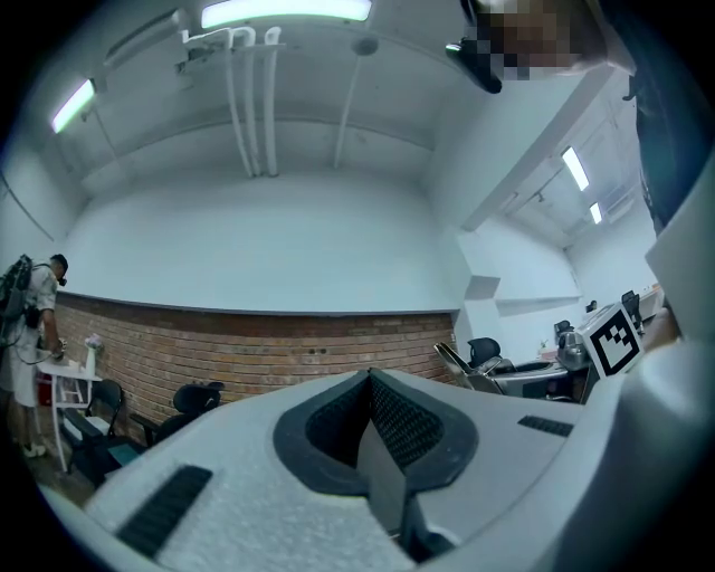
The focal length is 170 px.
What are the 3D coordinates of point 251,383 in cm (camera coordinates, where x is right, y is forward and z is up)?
(-64.4, 80.2, -56.9)

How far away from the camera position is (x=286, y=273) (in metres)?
1.011

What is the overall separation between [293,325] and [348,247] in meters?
0.660

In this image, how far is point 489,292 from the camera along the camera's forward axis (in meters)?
1.258

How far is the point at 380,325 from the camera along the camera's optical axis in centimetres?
115.7

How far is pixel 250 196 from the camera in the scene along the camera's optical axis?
119.3 centimetres

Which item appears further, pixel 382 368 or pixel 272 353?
pixel 382 368

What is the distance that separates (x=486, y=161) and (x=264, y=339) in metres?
2.091

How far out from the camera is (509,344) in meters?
1.382

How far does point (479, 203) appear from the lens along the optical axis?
1.135 m

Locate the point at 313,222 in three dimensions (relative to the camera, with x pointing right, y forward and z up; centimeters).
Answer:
(-37.6, 122.6, 49.1)

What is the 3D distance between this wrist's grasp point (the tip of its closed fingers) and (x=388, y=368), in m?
1.066

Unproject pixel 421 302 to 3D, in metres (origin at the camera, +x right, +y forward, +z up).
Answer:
(0.429, 1.175, -0.113)

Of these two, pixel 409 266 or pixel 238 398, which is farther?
pixel 409 266

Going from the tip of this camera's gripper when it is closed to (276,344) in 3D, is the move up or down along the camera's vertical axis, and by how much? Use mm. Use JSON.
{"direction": "down", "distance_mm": 302}

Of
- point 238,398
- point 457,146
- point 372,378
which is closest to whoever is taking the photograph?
point 372,378

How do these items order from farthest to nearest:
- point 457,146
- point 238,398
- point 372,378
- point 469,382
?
1. point 457,146
2. point 238,398
3. point 469,382
4. point 372,378

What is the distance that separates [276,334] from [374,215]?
1.227 meters

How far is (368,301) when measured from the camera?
3.523 feet

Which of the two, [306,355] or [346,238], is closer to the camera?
[306,355]

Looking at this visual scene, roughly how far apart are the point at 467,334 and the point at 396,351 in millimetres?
583

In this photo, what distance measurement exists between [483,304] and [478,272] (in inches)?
11.92

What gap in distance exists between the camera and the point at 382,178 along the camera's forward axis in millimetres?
1739

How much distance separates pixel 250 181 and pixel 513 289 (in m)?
2.965

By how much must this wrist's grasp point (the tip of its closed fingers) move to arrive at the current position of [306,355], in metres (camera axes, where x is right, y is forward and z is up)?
(-0.346, 0.848, -0.370)

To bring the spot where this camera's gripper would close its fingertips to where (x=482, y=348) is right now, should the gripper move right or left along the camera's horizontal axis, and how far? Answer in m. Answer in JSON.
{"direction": "right", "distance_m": 0.782}

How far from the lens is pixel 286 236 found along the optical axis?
1120mm
